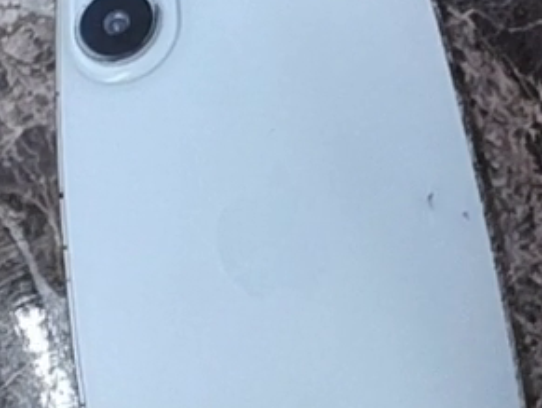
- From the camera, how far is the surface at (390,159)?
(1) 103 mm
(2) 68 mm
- (1) 103 mm
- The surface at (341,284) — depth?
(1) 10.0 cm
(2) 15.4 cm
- (1) 10.0 cm
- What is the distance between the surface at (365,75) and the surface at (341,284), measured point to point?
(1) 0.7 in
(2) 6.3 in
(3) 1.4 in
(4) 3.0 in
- (3) 1.4 in
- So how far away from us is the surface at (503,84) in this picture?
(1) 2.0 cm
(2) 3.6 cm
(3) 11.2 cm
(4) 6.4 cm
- (3) 11.2 cm
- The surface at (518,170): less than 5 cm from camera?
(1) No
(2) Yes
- (1) No
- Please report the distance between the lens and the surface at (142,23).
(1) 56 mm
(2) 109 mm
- (2) 109 mm
